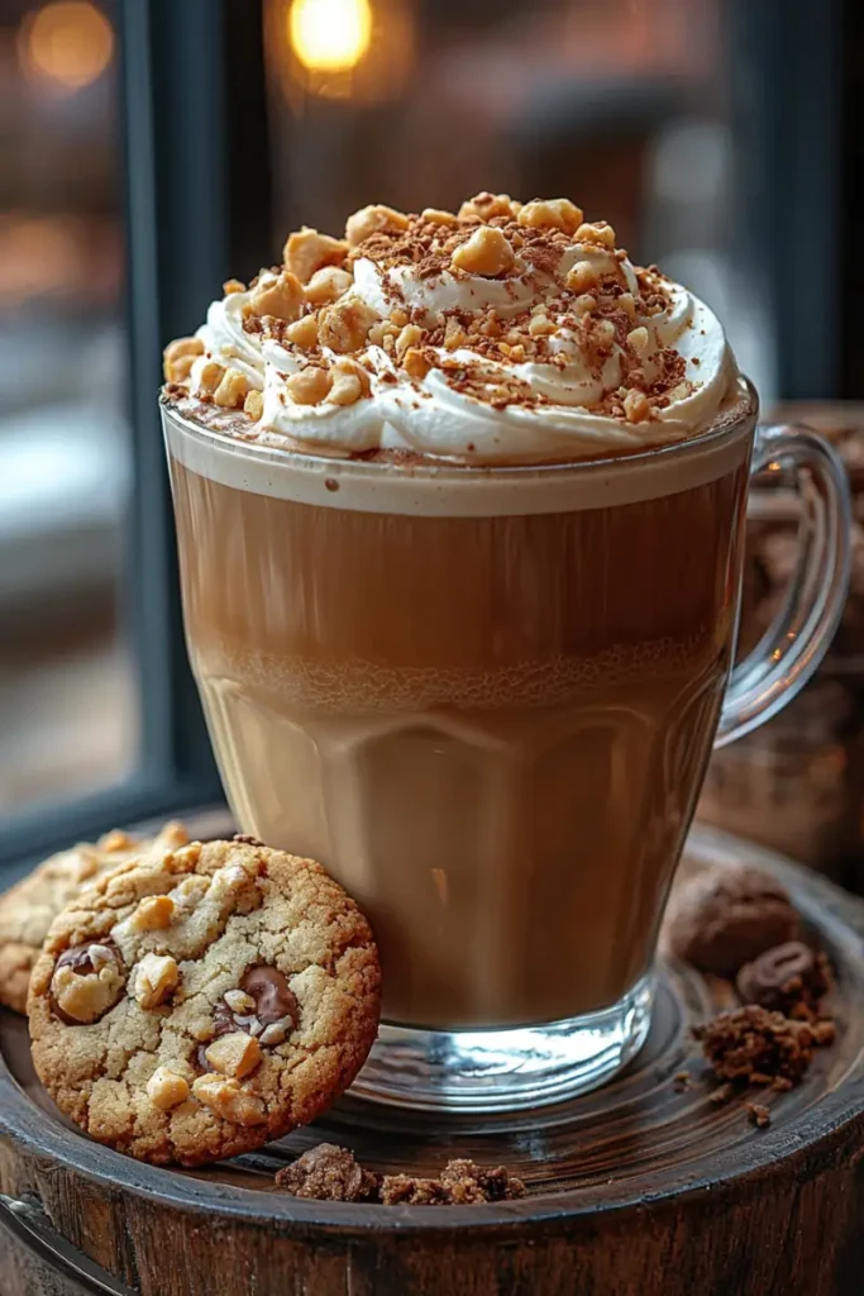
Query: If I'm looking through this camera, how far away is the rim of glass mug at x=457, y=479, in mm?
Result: Roughly 392 millimetres
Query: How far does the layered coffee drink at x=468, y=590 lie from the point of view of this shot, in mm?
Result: Roughly 399 millimetres
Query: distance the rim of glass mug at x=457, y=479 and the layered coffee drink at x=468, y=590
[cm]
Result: Roughly 1.8 centimetres
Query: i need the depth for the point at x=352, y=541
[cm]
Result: Roughly 40.0 centimetres
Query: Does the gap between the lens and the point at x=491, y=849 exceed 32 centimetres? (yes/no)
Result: Yes
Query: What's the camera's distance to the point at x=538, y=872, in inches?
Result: Roughly 16.7 inches
